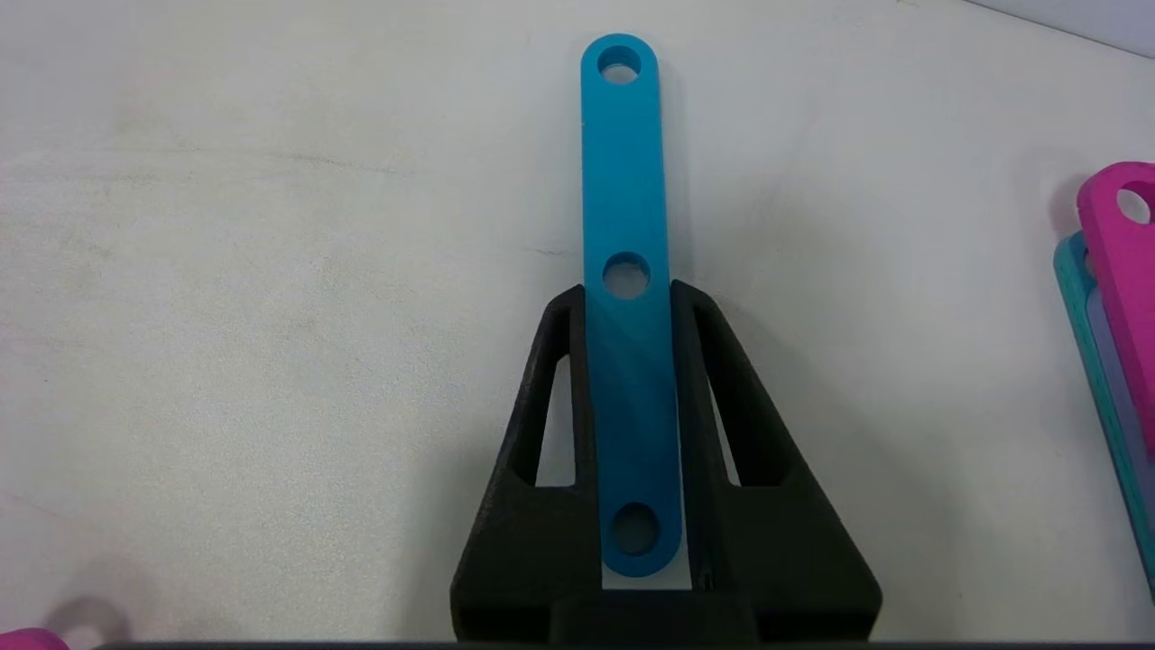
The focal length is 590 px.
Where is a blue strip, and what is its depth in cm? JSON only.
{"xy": [623, 177], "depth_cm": 12.8}
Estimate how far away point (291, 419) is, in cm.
12.3
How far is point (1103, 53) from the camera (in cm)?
14.2
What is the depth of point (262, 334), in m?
0.128
